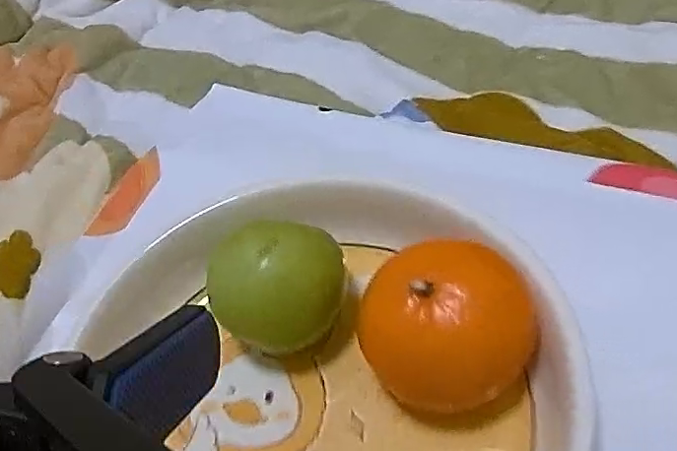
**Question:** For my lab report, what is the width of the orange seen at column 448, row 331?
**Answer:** 2.4 inches.

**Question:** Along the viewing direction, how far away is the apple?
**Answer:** 10.0 inches.

